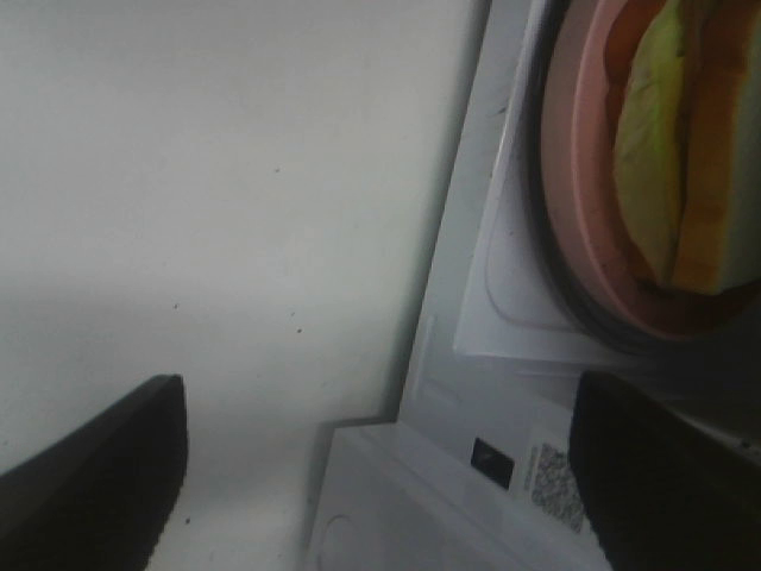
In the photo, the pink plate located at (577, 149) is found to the right of the gripper.
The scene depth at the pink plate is 23.8cm.
